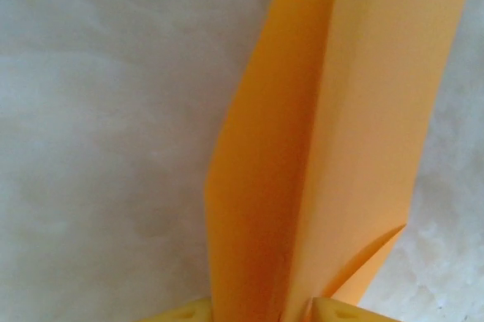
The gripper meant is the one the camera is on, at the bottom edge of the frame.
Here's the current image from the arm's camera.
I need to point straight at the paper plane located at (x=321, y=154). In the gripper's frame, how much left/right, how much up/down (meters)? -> Right by 0.018 m, up by 0.037 m.
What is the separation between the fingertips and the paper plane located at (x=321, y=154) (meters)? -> 0.052 m.
